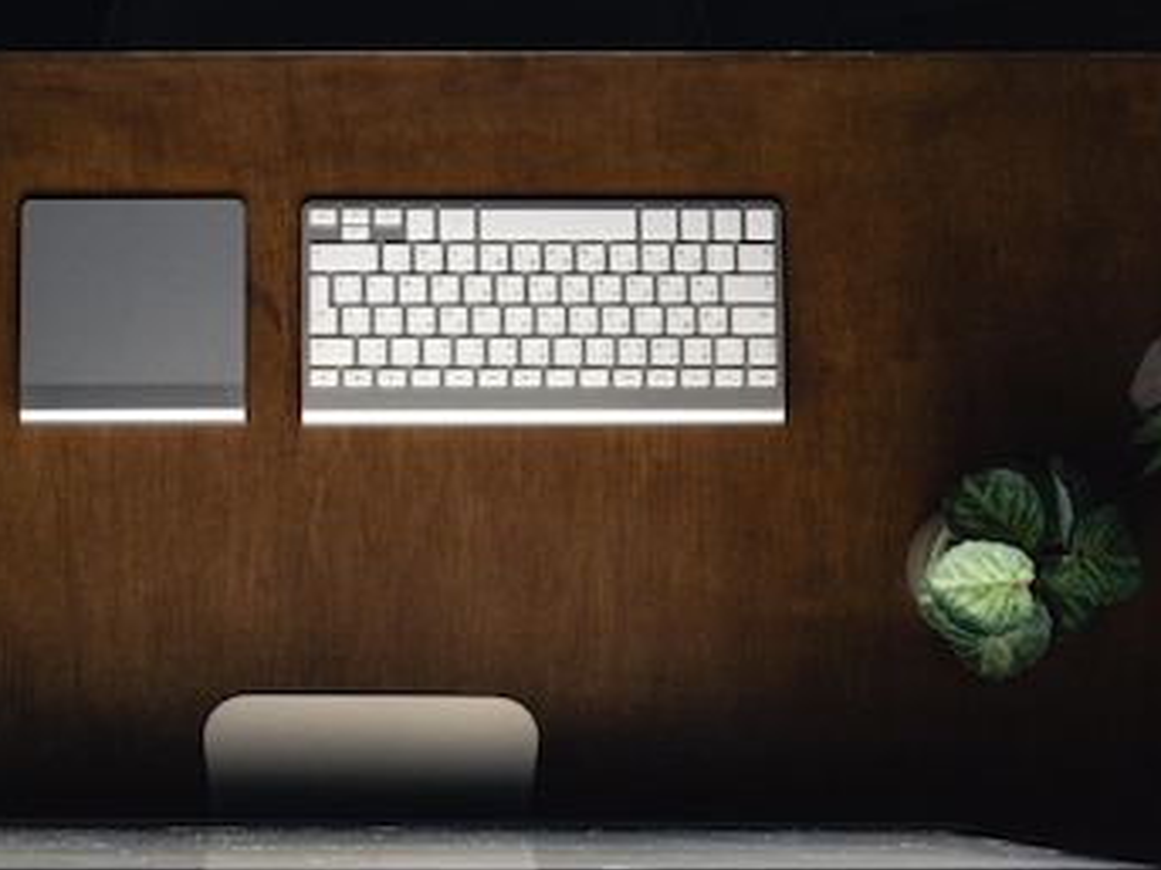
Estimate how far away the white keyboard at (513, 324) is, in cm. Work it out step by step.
Opposite edges: (300, 312), (784, 312)
Physical size ≈ 33.7 cm
Size in the image = 784 - 300 = 484 px
Focal length ≈ 1760 px
Distance from the camera = focal length · physical size / size in the image = 1760 · 33.7 / 484 = 122.5 cm
